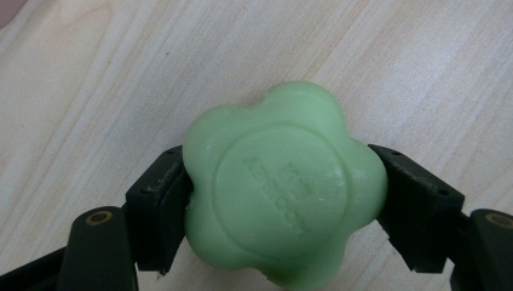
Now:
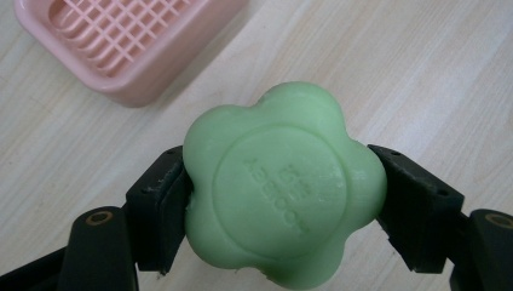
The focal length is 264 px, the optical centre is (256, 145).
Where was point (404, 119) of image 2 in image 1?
[402, 32]
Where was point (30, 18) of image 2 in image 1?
out of view
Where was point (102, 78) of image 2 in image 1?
out of view
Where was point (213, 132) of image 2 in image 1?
moved
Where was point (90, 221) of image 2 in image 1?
on the gripper
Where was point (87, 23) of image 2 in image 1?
out of view
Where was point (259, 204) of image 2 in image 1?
moved
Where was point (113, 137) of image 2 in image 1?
out of view
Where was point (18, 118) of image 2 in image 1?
out of view
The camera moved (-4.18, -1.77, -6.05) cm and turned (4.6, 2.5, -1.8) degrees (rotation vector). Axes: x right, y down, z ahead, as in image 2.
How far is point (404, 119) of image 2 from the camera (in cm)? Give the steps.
In image 1: (402, 32)
Lens distortion: small
Corrected for the turn = (402, 32) rotated by (-4.6, -2.5, 1.8) degrees = (386, 63)
Disparity in y = 63 - 119 = -56 px
Pixels from centre = 63 - 145 = -82 px
Depth = (focal length × move down - pixels from centre × move ahead) / disparity = (264 × (-1.77) - (-82) × (-6.05)) / (-56) = (-467.28 - 496.1) / (-56) = -963.38 / (-56) = 17.2 cm
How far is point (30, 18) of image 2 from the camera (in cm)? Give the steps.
In image 1: out of view, so can't triangulate
Depth by eye ≈ 14.2 cm
